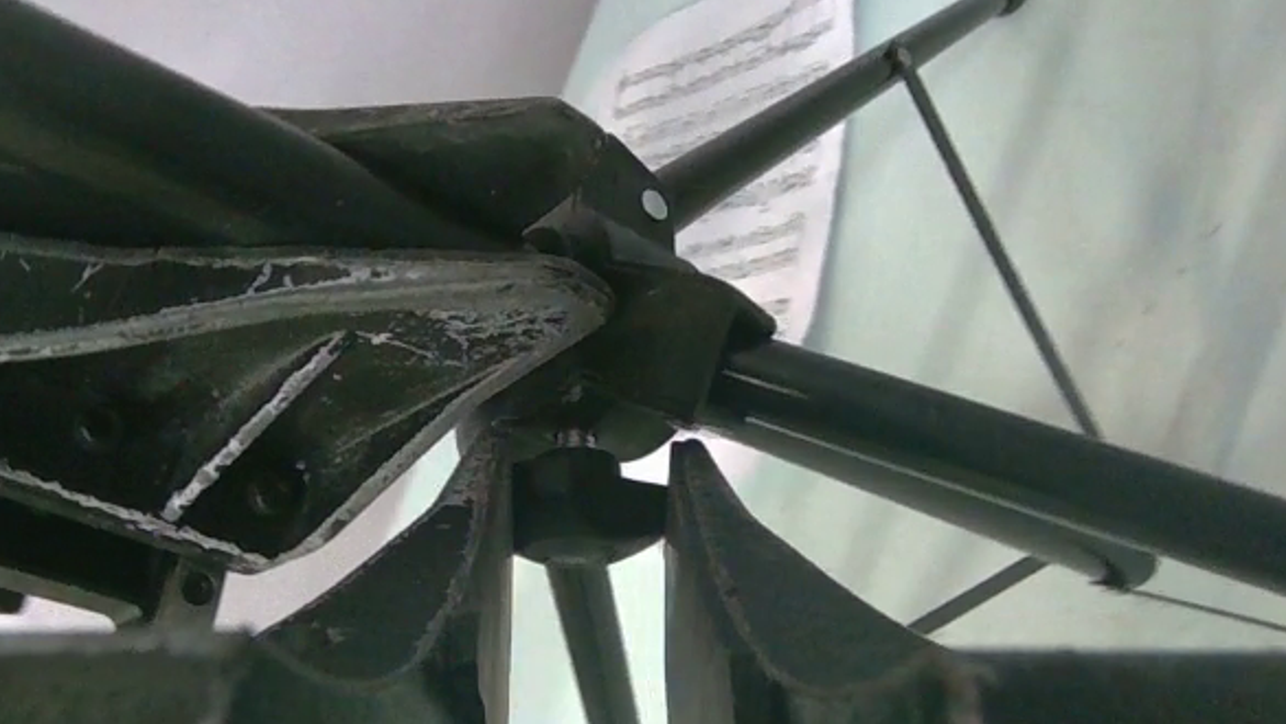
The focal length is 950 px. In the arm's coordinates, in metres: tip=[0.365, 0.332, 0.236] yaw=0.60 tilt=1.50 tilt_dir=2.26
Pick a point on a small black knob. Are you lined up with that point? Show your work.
Small black knob: at (584, 499)
Spot straight below the gripper: (594, 454)
Offset right in the image ≈ 0.004 m
Offset up in the image ≈ -0.010 m
Image right, in the arm's axes = (cos(yaw), sin(yaw)) = (cos(0.60), sin(0.60)) = (0.825, 0.565)
Image up, in the arm's axes = (-sin(yaw), cos(yaw)) = (-0.565, 0.825)
Move = offset right × image right + offset up × image up = 0.004 × (0.825, 0.565) + (-0.010) × (-0.565, 0.825) = (0.009, -0.006) m
Goal = tip + move = (0.365, 0.332) + (0.009, -0.006) = (0.374, 0.326) m
Distance to move = √(0.009² + (-0.006)²) = 0.011 m
Lined up (within 0.02 m)? 0.011 < 0.02, so yes
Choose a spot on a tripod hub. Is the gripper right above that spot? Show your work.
Tripod hub: at (644, 292)
Spot straight below the gripper: (594, 454)
Offset right in the image ≈ 0.025 m
Offset up in the image ≈ 0.012 m
Image right, in the arm's axes = (cos(yaw), sin(yaw)) = (cos(0.60), sin(0.60)) = (0.825, 0.565)
Image up, in the arm's axes = (-sin(yaw), cos(yaw)) = (-0.565, 0.825)
Move = offset right × image right + offset up × image up = 0.025 × (0.825, 0.565) + 0.012 × (-0.565, 0.825) = (0.014, 0.024) m
Goal = tip + move = (0.365, 0.332) + (0.014, 0.024) = (0.379, 0.356) m
Distance to move = √(0.014² + 0.024²) = 0.028 m
Lined up (within 0.02 m)? 0.028 ≥ 0.02, so no
